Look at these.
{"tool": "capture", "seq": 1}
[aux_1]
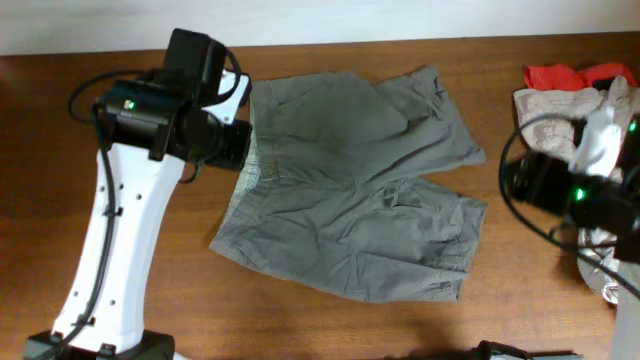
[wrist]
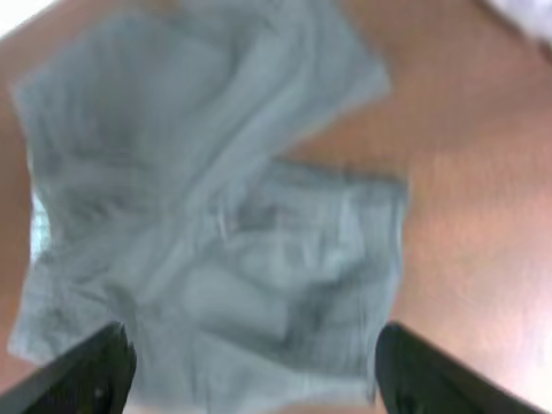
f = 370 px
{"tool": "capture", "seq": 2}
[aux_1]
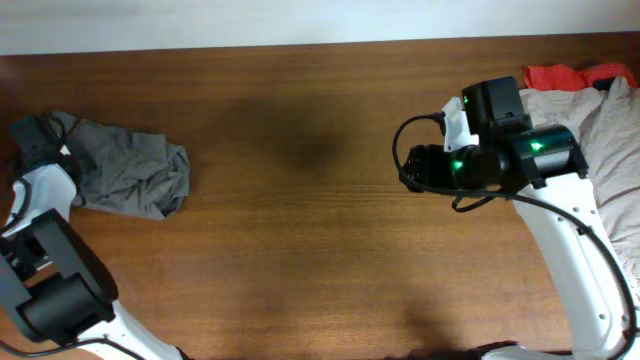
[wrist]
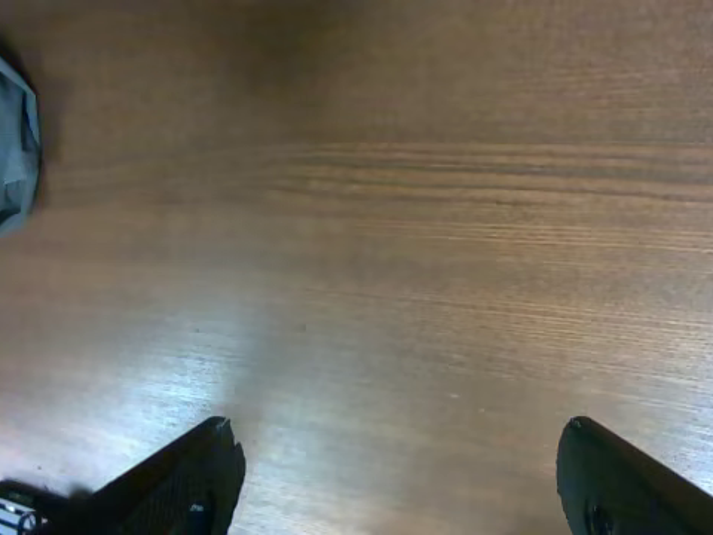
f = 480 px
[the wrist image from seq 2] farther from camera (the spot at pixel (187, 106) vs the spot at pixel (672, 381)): The spot at pixel (187, 106).
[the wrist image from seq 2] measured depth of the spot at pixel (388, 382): 35 cm.
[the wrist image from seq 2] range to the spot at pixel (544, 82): 27 cm.
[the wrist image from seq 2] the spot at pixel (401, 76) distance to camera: 31 cm.
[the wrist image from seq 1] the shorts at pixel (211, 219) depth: 42 cm.
